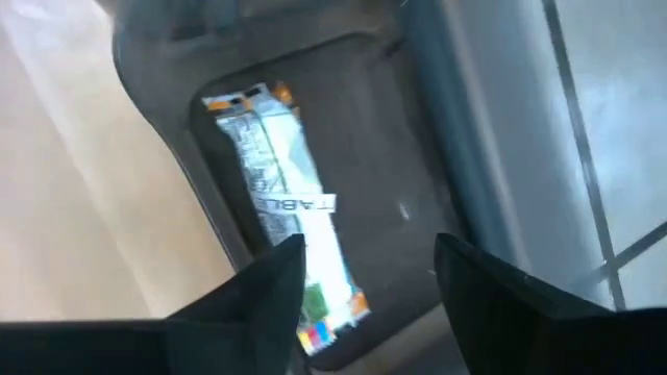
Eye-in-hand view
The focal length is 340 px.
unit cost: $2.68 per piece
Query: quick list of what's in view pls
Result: gripper fingers, dark grey bin, whitish packet, tiled surface, beige surface
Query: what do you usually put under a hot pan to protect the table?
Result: a trivet or heat mat
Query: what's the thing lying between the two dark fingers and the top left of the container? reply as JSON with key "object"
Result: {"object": "long, thin whitish packet with orange corners"}
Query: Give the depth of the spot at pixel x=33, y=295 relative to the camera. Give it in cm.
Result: It's roughly 14.7 centimetres from the lens.
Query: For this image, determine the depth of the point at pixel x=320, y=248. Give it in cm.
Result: It's about 15.7 centimetres away.
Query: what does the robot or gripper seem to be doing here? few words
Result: picking or placing a packet in a bin
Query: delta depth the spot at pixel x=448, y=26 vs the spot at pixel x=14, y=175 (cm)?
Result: The spot at pixel x=448, y=26 is 3.5 centimetres farther back.
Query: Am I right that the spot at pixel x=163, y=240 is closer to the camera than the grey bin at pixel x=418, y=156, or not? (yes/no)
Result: Yes.
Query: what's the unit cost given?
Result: The unit cost is $2.68 per piece.
